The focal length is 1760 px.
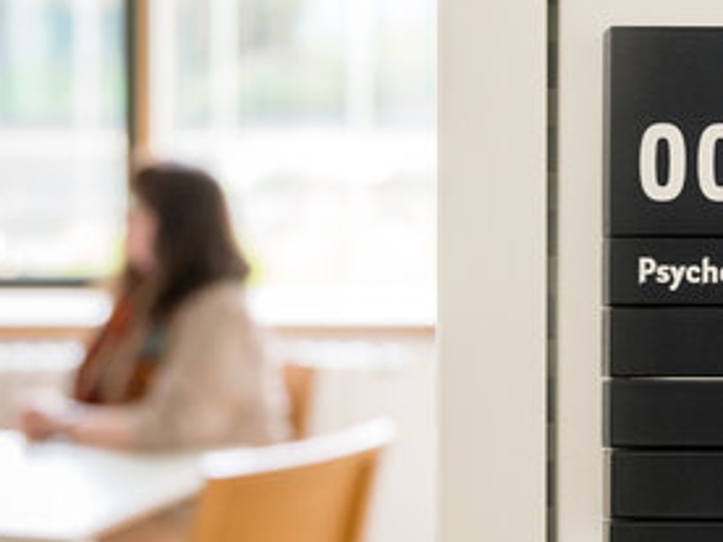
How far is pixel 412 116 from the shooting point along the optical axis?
16.6 ft

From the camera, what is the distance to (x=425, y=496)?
469 centimetres

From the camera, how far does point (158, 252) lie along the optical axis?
3.57 meters

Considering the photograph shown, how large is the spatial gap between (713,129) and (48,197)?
442 cm

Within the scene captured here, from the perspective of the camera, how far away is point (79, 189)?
16.5 ft

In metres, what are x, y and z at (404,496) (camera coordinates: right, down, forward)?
(0.11, 0.59, 4.64)

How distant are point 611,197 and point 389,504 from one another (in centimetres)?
393

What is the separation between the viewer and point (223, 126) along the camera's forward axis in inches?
199

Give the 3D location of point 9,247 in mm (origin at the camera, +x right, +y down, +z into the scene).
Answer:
(-1017, -69, 5049)

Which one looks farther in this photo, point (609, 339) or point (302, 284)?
point (302, 284)

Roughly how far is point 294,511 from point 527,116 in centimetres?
205

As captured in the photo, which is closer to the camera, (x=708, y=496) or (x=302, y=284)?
(x=708, y=496)

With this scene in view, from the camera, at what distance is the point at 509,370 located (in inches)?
30.2

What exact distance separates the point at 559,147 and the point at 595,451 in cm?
13

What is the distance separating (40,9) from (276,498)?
8.84 feet

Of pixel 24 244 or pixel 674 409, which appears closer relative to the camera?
pixel 674 409

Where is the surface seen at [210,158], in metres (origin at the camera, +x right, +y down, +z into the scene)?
(-0.43, -0.32, 5.03)

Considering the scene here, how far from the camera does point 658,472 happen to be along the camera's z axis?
0.75m

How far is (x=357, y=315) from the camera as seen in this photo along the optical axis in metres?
4.80

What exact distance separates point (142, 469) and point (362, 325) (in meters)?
1.48

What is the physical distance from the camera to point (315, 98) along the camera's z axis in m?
5.08
